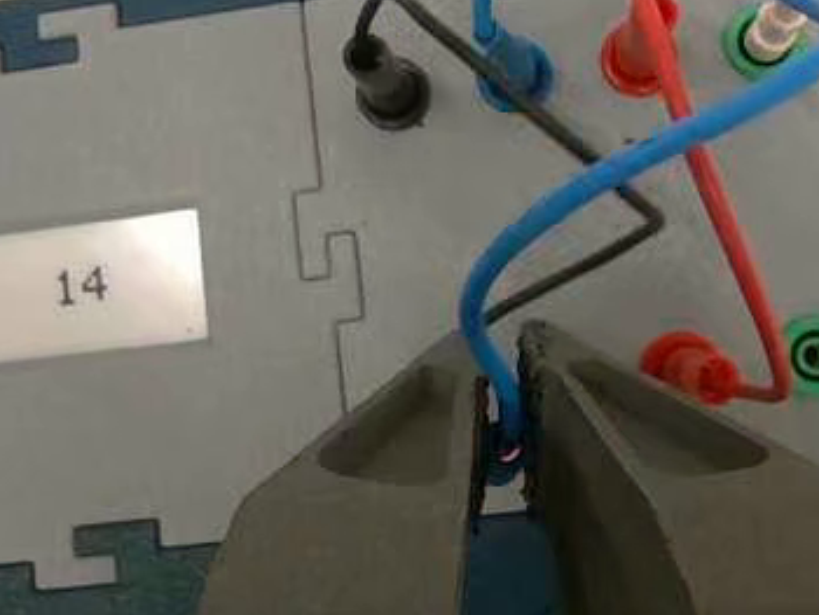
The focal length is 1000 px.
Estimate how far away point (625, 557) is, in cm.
9.1
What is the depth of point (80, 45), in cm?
19.7
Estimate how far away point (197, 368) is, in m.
0.187
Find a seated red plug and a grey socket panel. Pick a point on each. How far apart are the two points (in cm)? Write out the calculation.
Seated red plug: at (689, 365), depth ≈ 17.4 cm
Grey socket panel: at (396, 258), depth ≈ 18.6 cm
Gap across the image ≈ 5.5 cm
Depth gap = 18.6 - 17.4 = 1.2 cm
Distance = sqrt(gap across the image^2 + depth gap^2) = sqrt(5.5^2 + 1.2^2) = 5.6 cm
